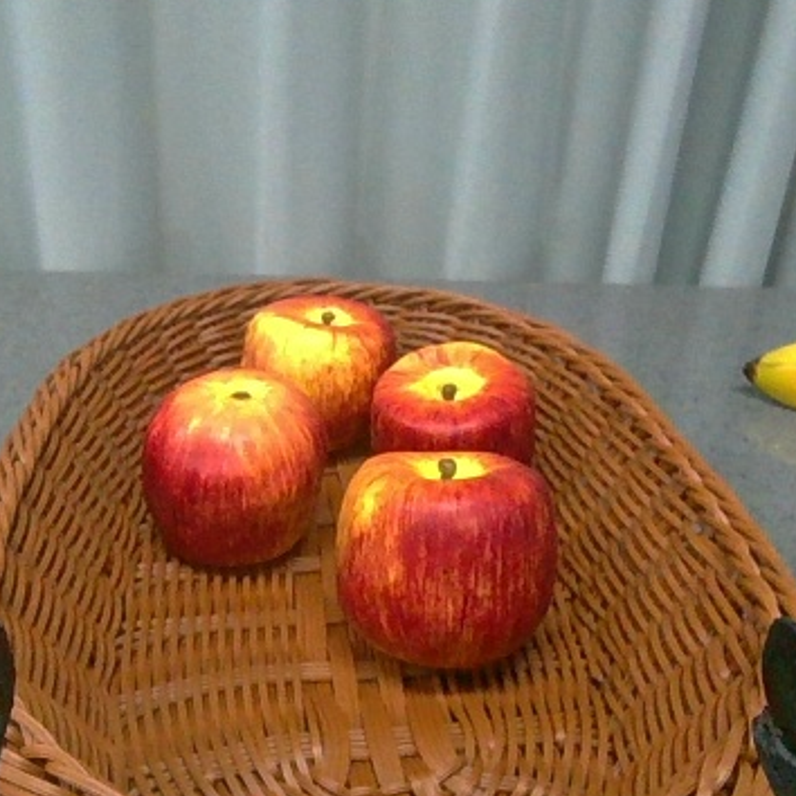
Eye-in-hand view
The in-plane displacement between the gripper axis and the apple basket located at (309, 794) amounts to 4 millimeters to the left and 140 millimeters down.
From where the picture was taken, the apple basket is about 251 millimeters away.
